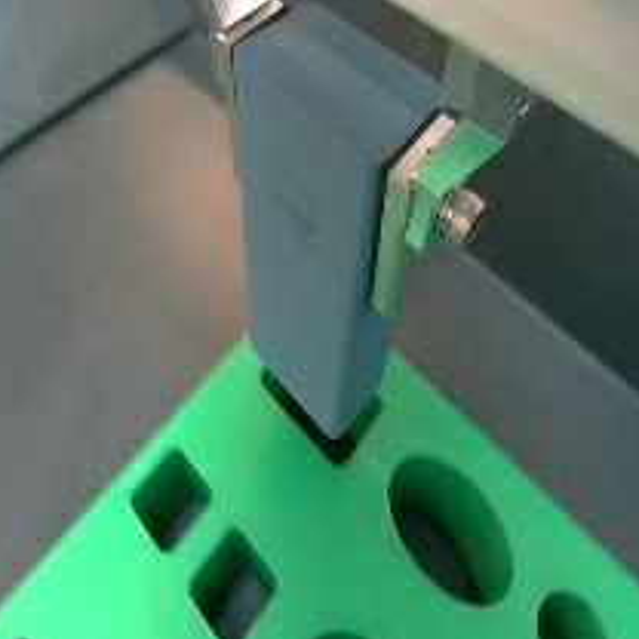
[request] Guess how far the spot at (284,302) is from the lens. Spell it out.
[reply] seventeen centimetres
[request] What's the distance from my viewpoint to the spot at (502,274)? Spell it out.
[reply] thirty-two centimetres
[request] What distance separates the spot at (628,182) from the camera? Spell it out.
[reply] twenty-four centimetres
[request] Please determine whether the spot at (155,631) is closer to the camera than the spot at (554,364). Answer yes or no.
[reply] yes
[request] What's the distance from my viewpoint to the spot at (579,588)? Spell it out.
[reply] twenty centimetres
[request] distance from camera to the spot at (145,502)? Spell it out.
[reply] twenty-one centimetres
